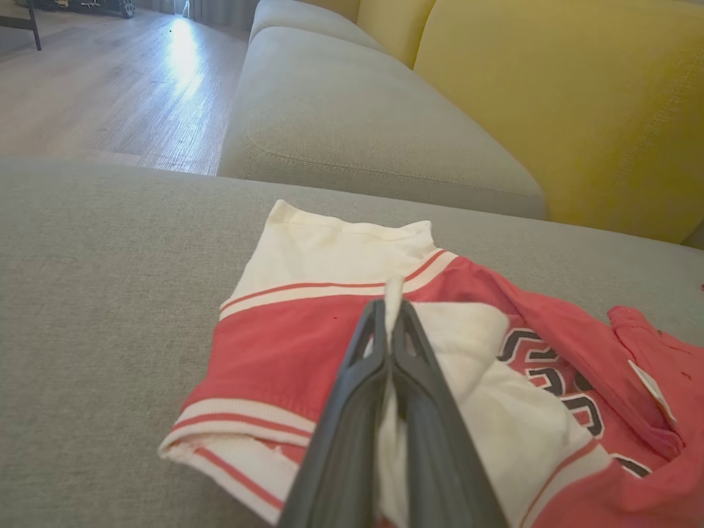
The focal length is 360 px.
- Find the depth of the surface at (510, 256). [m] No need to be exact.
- 0.31 m
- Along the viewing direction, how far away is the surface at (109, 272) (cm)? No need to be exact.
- 22 cm
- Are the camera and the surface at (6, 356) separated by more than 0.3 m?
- nope
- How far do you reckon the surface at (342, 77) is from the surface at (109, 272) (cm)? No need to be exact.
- 73 cm
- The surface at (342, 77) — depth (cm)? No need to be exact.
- 81 cm
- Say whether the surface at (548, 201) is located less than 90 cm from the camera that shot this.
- yep
